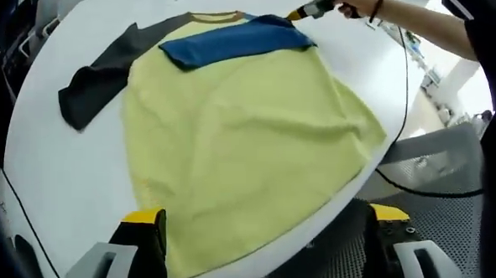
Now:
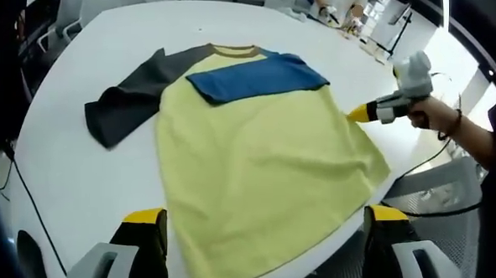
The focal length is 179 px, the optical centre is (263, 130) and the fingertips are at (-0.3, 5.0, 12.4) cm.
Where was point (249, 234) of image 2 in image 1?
[226, 211]
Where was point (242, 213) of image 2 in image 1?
[217, 187]
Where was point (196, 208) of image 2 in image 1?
[165, 185]
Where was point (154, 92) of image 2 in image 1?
[124, 65]
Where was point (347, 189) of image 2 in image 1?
[338, 155]
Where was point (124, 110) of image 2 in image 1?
[94, 89]
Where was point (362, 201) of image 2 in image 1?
[355, 170]
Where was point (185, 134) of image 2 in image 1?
[154, 104]
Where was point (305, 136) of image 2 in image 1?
[289, 97]
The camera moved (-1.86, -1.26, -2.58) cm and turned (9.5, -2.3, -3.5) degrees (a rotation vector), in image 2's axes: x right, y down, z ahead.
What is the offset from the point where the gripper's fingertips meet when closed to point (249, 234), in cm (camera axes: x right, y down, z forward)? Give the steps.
Match in image 1: (226, 211)
Lens distortion: too large to triangulate
Estimated depth ≈ 15.5 cm
Right of the camera ≈ -1.4 cm
Down from the camera ≈ 10.4 cm
From the fingertips = (right, down, depth) - fingertips = (-1.4, 10.4, 15.5) - (-0.3, 5.0, 12.4) = (-1.1, 5.4, 3.1) cm
Would closing now pinch that exact spot? no
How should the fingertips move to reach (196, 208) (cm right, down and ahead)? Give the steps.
Match in image 1: (165, 185)
Lens distortion: too large to triangulate
Estimated depth ≈ 15.7 cm
Right of the camera ≈ -6.7 cm
Down from the camera ≈ 7.8 cm
From the fingertips = (right, down, depth) - fingertips = (-6.7, 7.8, 15.7) - (-0.3, 5.0, 12.4) = (-6.4, 2.8, 3.3) cm
Would closing now pinch that exact spot? no
